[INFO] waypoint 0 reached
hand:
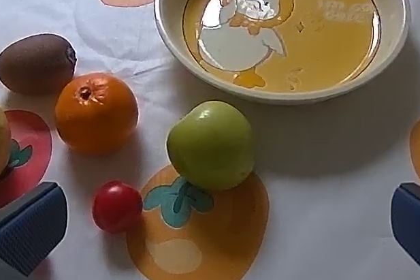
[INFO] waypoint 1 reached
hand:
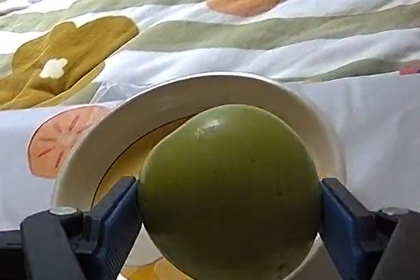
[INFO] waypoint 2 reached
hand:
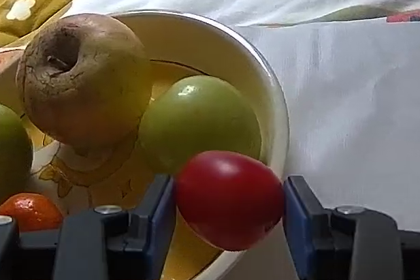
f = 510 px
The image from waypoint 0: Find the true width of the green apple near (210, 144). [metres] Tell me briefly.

Just about 0.056 meters.

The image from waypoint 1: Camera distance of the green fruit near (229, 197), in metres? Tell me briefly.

Roughly 0.120 meters from the viewpoint.

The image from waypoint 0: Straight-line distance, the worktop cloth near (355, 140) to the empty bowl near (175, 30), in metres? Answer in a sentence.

They're about 0.160 meters apart.

